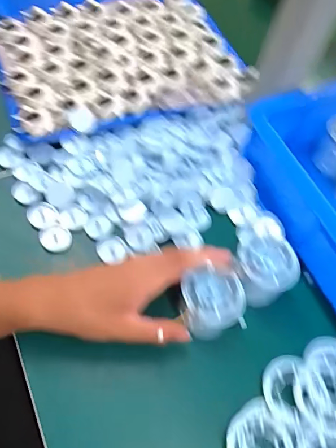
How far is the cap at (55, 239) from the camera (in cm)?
43.9
